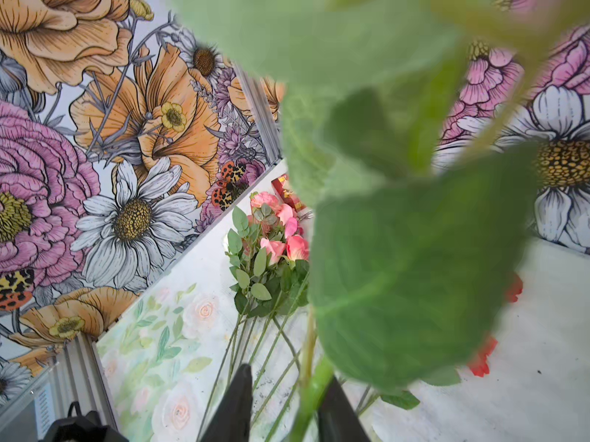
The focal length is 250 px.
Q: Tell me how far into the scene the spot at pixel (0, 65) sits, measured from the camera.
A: Seen from the camera, the spot at pixel (0, 65) lies at a depth of 36.6 centimeters.
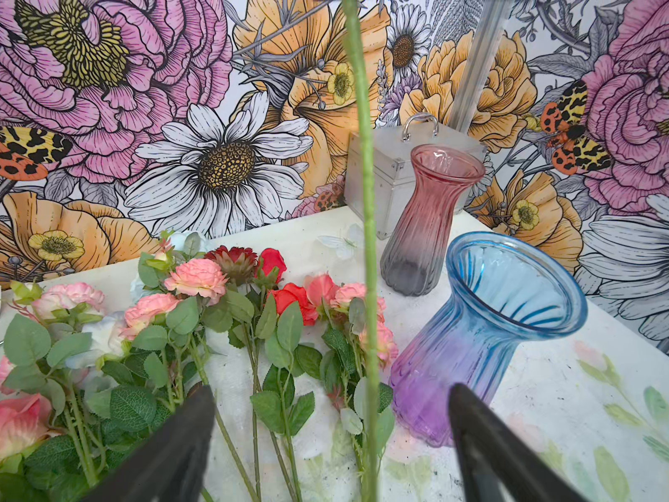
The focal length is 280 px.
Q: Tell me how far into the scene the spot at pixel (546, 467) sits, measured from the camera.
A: Seen from the camera, the spot at pixel (546, 467) lies at a depth of 6.4 centimeters.
